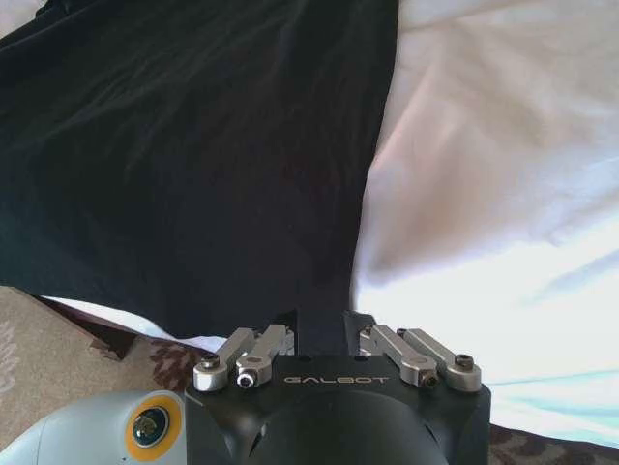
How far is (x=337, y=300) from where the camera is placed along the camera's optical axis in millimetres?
256

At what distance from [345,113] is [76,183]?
227mm

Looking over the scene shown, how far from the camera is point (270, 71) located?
0.300 metres

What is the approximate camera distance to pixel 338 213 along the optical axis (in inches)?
10.19

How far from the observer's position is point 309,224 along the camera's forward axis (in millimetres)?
262

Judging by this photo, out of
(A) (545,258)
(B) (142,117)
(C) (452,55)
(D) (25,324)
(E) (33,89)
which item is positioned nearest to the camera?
(A) (545,258)

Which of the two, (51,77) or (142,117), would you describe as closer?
(142,117)

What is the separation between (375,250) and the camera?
251mm

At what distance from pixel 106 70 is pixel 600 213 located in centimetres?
42.8

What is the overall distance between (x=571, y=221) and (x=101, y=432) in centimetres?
62.1

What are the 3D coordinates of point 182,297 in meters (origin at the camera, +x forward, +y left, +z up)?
(0.293, 0.095, -0.048)

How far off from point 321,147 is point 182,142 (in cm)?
11.4

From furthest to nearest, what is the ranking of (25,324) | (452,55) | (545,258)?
(25,324)
(452,55)
(545,258)

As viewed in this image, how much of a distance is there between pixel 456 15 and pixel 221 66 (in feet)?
0.660

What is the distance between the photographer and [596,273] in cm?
20.9

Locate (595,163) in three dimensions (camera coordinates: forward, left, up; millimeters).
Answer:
(216, -168, 42)

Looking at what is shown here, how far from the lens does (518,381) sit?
0.251 metres

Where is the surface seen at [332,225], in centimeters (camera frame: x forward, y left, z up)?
(25.9, -1.9, 0.7)

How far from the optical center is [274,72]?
0.978 feet

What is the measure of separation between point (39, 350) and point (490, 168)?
1193 mm

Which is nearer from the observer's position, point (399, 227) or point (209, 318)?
point (399, 227)

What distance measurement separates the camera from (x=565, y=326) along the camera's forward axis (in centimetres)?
22.2

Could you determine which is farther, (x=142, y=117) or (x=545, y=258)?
(x=142, y=117)
